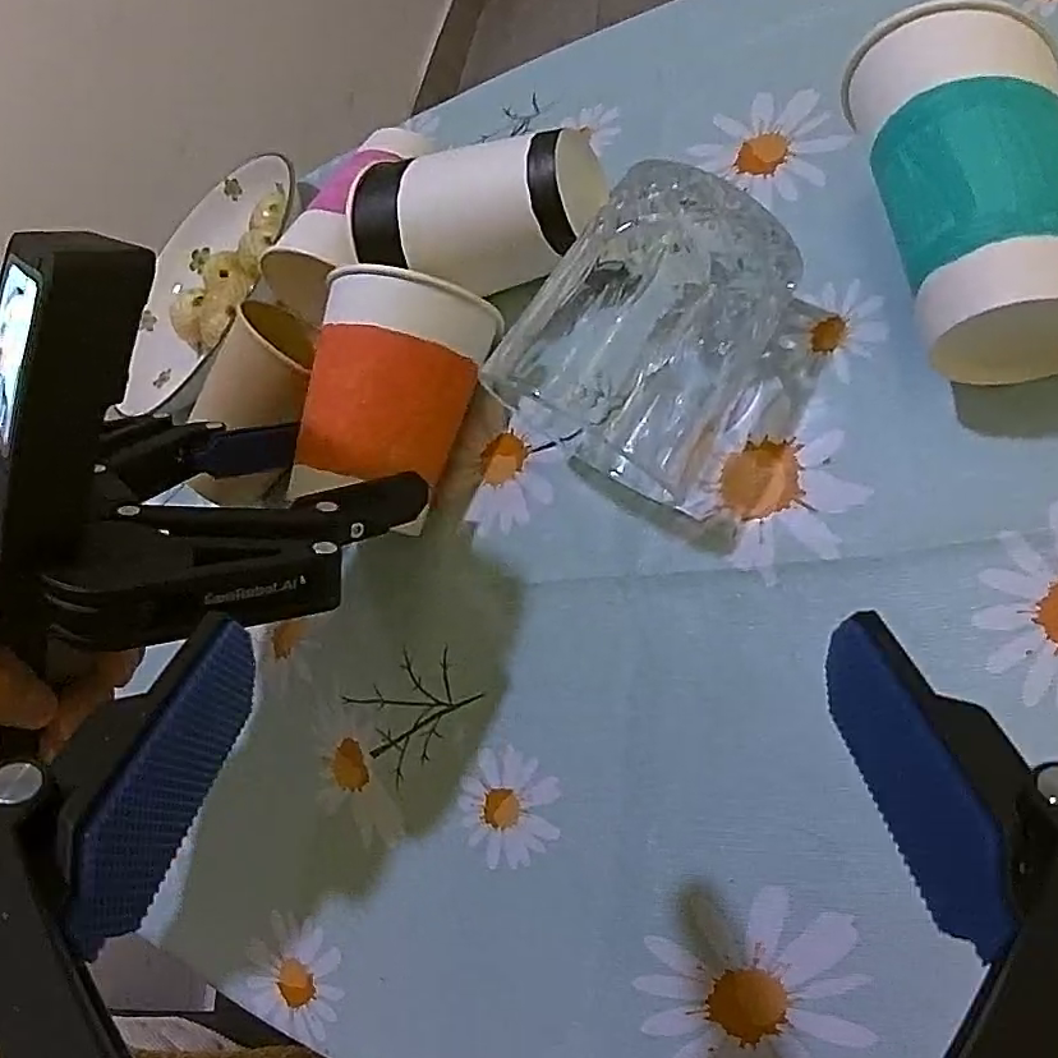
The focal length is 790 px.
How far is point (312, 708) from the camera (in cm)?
30.4
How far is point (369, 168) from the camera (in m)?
0.322
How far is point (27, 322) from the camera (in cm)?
16.4
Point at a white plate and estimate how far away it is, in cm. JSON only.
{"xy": [161, 360], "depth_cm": 52.3}
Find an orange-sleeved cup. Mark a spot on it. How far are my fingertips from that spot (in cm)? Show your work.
Where the fingertips would meet: at (539, 633), depth: about 12.9 cm
Orange-sleeved cup: at (403, 344), depth: about 28.2 cm
Ahead = object depth - fingertip depth = 28.2 - 12.9 = 15.3 cm
Right of the fingertips: about -4.8 cm
Down from the fingertips: about -6.3 cm
Straight-line distance = sqrt(ahead^2 + right^2 + down^2) = sqrt(15.3^2 + (-4.8)^2 + (-6.3)^2) = 17.2 cm
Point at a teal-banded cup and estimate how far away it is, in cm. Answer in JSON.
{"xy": [957, 96], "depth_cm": 16.9}
